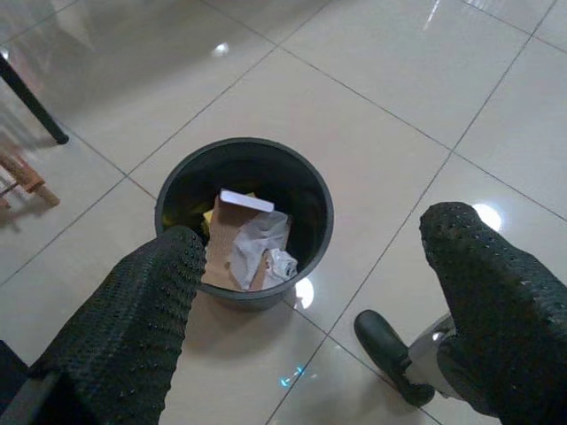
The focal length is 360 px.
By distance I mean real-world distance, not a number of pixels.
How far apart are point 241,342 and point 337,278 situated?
22.4cm

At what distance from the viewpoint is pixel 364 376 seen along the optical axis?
2.183 feet

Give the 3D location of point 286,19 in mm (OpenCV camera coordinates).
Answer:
(-3, -561, 1026)

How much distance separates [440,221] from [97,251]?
77.4 cm

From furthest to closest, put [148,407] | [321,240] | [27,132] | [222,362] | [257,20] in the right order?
[257,20], [27,132], [222,362], [321,240], [148,407]

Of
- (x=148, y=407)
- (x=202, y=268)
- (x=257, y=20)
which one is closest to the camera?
(x=148, y=407)

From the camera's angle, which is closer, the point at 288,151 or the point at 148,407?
the point at 148,407

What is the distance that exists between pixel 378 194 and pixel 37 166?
0.766 meters

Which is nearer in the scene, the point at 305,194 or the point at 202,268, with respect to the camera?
the point at 202,268

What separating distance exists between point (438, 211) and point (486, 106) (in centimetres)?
103.0

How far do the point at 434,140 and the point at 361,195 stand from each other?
25.8cm

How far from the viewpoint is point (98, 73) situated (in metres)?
0.907

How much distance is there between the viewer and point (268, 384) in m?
0.651

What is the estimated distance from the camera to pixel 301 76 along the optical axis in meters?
0.947

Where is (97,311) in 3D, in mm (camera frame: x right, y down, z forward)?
(-33, 17, 63)

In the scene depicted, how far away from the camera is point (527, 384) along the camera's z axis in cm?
6.1

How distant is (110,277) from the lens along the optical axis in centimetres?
7.1

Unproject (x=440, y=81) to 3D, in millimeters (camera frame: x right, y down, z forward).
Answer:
(416, -364, 976)

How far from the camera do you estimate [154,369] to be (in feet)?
0.229

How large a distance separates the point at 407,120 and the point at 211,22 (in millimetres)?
605

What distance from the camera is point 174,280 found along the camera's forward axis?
8.1 cm

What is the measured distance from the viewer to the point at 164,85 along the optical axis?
0.905m

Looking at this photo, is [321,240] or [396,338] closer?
[321,240]
